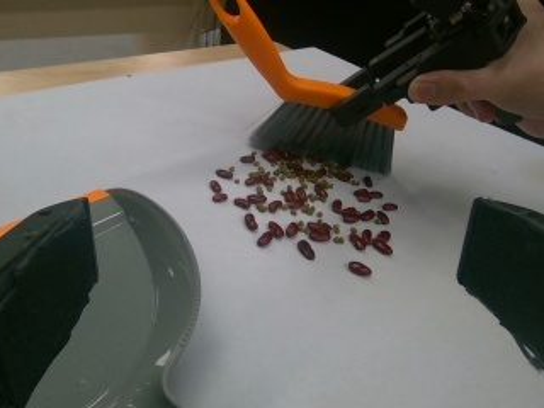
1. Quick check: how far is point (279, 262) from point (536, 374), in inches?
6.4 in.
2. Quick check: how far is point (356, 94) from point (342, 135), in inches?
2.0 in.
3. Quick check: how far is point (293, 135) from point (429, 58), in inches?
5.3 in.
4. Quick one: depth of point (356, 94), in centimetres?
30.9 cm.
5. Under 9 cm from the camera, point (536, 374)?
Nope.
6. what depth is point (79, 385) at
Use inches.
6.3 in.
